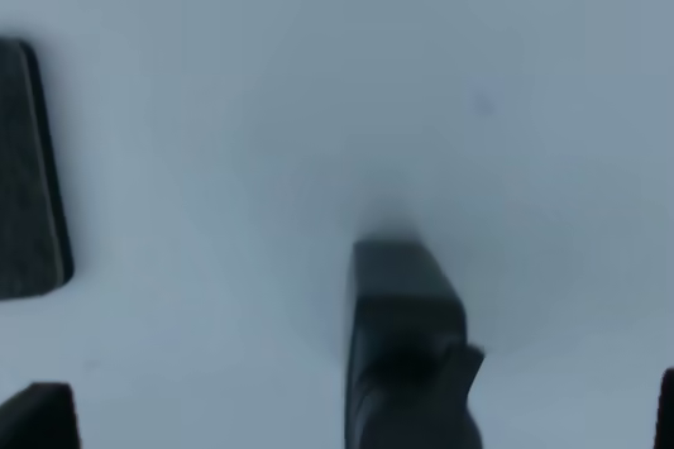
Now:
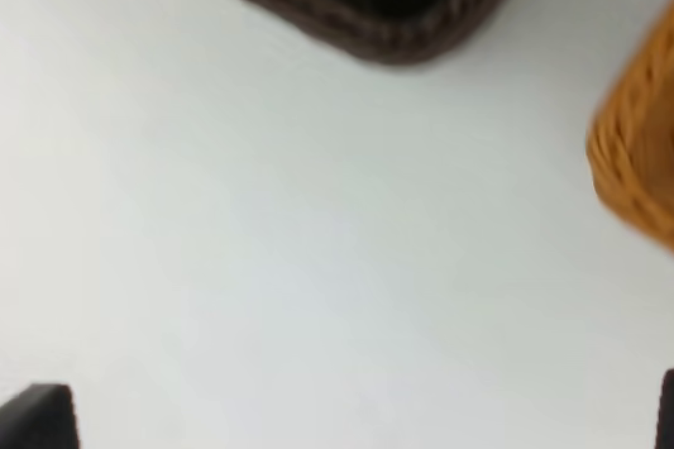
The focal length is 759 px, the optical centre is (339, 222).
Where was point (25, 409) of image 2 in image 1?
on the gripper
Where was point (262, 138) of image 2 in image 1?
out of view
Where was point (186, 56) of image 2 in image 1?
out of view
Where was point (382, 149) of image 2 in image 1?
out of view
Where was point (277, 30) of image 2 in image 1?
out of view
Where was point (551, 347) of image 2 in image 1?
out of view
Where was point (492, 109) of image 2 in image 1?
out of view
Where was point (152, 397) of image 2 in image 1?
out of view
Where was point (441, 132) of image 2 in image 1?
out of view
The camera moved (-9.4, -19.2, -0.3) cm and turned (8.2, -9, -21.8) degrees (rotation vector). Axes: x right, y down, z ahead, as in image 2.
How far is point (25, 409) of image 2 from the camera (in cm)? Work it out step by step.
Match in image 1: it moves with the camera, so can't triangulate
Depth by eye ≈ 10.6 cm
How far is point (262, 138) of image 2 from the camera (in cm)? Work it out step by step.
Match in image 1: out of view, so can't triangulate
Depth by eye ≈ 35.5 cm
